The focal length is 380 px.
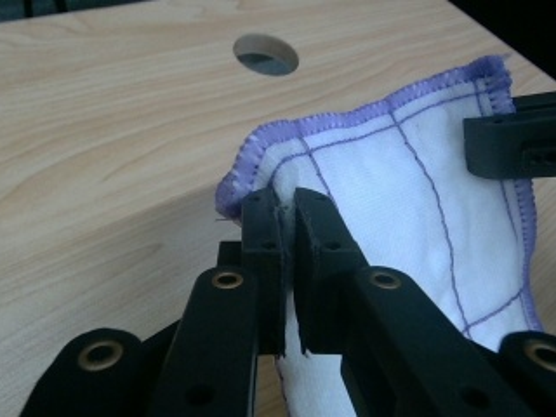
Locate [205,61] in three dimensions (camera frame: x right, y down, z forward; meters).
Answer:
(-0.050, -0.102, 0.258)

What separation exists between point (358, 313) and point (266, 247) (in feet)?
0.076

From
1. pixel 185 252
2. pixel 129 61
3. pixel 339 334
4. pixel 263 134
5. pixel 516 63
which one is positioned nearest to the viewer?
pixel 339 334

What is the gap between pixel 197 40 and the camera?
0.268 m

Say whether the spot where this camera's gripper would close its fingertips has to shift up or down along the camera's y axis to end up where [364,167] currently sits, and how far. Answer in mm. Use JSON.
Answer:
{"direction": "up", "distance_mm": 20}

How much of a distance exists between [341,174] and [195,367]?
3.04 inches

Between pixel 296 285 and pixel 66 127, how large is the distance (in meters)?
0.173

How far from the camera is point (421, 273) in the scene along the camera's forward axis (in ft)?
0.439

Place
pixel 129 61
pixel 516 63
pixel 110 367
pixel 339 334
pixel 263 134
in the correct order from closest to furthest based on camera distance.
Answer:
pixel 110 367
pixel 339 334
pixel 263 134
pixel 129 61
pixel 516 63

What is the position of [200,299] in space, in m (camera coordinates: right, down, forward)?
(-0.014, 0.016, 0.066)

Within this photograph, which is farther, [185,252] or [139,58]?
[139,58]

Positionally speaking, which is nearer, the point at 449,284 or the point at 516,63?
the point at 449,284

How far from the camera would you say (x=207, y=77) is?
0.818 ft

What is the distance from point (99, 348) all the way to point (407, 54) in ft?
1.112

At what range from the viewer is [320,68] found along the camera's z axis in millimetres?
286

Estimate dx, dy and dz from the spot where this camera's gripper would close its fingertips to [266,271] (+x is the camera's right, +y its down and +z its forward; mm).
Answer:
(-3, 6, -36)

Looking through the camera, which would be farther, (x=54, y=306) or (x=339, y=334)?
(x=54, y=306)

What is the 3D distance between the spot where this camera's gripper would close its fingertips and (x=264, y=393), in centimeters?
7.8

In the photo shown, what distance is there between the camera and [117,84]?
0.225m

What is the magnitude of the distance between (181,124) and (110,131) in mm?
41

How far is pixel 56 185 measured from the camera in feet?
0.585

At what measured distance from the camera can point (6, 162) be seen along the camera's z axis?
17.8 centimetres

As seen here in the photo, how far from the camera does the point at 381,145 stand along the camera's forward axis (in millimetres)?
129

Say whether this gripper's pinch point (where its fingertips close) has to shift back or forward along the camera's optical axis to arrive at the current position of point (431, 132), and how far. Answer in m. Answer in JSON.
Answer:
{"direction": "forward", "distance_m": 0.026}

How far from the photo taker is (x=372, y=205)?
119mm

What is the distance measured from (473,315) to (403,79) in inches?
8.22

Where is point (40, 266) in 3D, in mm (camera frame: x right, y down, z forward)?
(-103, 25, 156)
